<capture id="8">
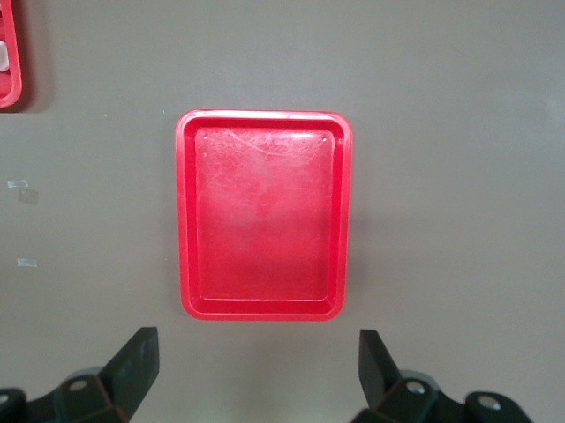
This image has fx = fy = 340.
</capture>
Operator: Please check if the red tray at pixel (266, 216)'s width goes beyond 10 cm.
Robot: yes
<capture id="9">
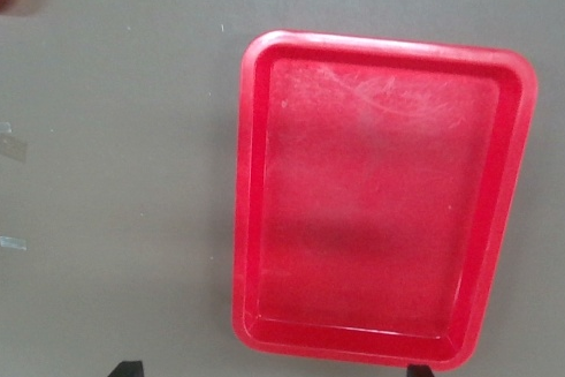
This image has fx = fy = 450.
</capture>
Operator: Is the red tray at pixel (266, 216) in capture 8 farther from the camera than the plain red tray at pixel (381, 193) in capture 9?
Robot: yes
